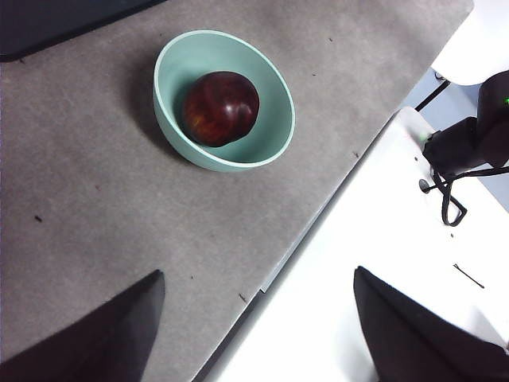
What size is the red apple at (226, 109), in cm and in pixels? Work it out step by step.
Actual span ~ 6.1 cm
Opposite edges: (183, 109), (258, 109)
Span in pixels = 258 - 183 = 75 px
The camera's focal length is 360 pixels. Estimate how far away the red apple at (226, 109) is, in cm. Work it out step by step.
Depth = focal length * actual span / span in pixels = 360 * 6.1 / 75 = 29.3 cm
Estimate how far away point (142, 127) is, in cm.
30.1
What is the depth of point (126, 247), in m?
0.264
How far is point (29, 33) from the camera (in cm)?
27.5
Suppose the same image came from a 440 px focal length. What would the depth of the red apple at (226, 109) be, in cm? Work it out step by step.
Depth = focal length * actual span / span in pixels = 440 * 6.1 / 75 = 35.8 cm
